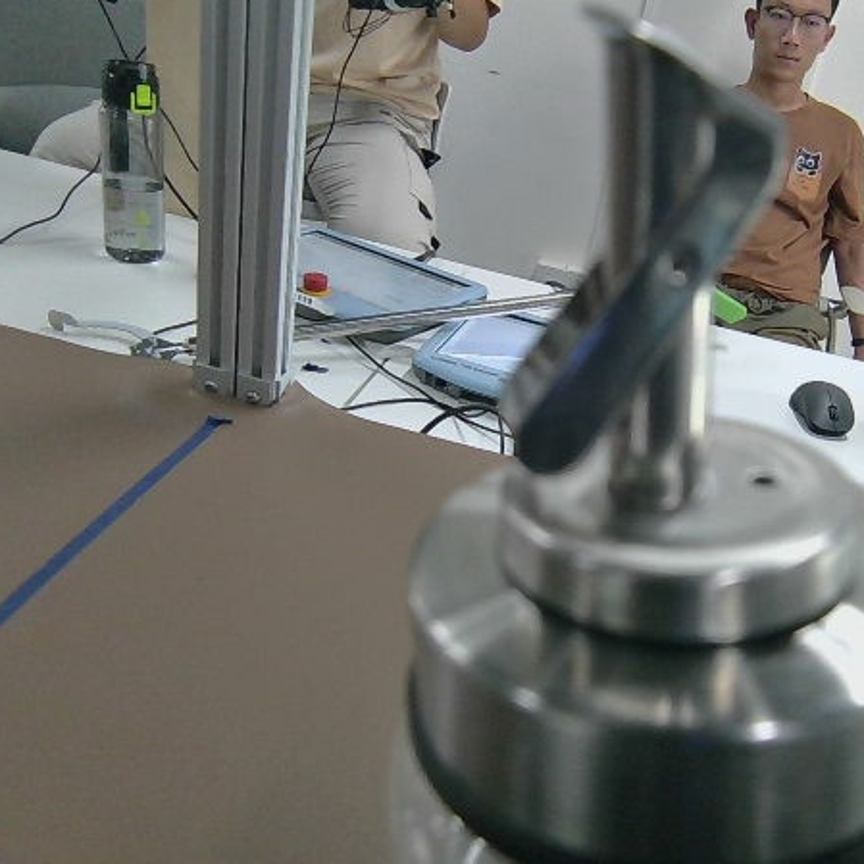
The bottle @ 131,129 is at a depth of 1.040 m.
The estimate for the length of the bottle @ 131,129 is 0.237 m.
